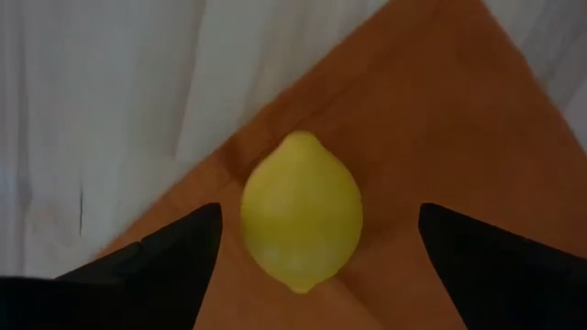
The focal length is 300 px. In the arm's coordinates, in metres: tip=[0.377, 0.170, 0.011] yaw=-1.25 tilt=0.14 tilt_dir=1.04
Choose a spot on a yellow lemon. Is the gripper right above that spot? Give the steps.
Yellow lemon: at (301, 211)
Spot straight below the gripper: (322, 219)
Gap right in the image ≈ -0.007 m
Gap up in the image ≈ 0.011 m
Image right, in the arm's axes = (cos(yaw), sin(yaw)) = (cos(-1.25), sin(-1.25)) = (0.315, -0.949)
Image up, in the arm's axes = (-sin(yaw), cos(yaw)) = (0.949, 0.315)
Move = gap right * image right + gap up * image up = -0.007 * (0.315, -0.949) + 0.011 * (0.949, 0.315) = (0.008, 0.010) m
Target = tip + move = (0.377, 0.170) + (0.008, 0.010) = (0.385, 0.180) m
Distance to move = sqrt(0.008^2 + 0.010^2) = 0.013 m
Lined up (within 0.02 m)? 0.013 < 0.02, so yes
